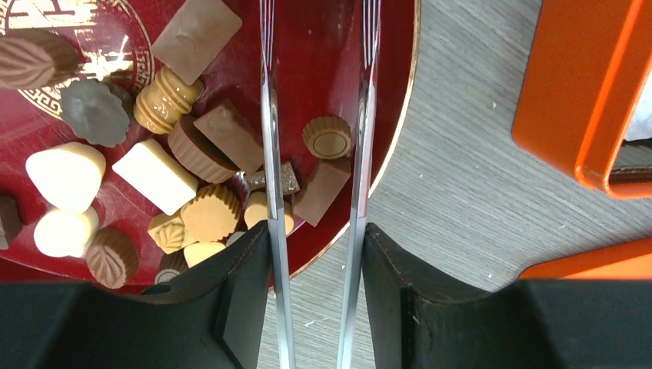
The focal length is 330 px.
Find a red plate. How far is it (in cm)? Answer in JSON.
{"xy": [111, 27], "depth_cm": 14.5}
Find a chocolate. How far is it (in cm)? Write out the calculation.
Pixel: (200, 157)
Endpoints: (174, 126), (223, 182)
Apparent size = √((223 - 174)² + (182 - 126)²) = 74 px
Physical size ≈ 3.3 cm
Depth = focal length · physical size / apparent size = 330 · 3.3 / 74 = 14.7 cm
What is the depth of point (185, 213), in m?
0.170
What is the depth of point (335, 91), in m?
0.164
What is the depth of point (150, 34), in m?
0.147
